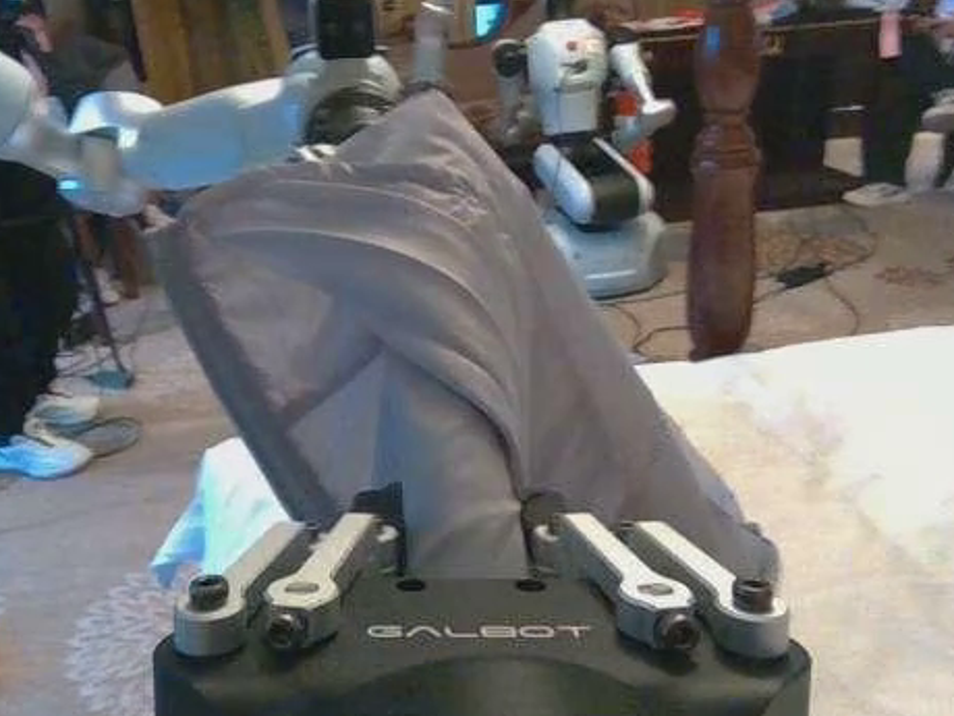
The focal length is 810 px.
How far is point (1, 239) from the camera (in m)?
1.832
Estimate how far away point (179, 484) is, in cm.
193.0
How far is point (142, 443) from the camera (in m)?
2.123
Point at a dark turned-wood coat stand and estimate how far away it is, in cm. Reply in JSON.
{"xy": [722, 254], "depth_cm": 113.0}
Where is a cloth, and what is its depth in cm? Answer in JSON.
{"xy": [911, 77], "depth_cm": 335.5}
